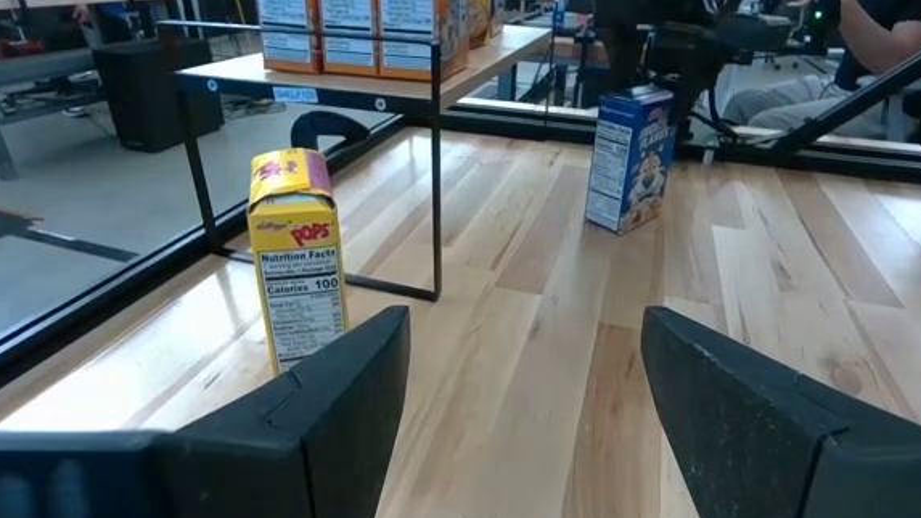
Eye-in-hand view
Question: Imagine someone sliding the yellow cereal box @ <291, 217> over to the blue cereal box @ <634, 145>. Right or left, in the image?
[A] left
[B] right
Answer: [B] right

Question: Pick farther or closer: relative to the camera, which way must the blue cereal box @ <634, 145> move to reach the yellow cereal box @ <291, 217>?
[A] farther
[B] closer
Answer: [B] closer

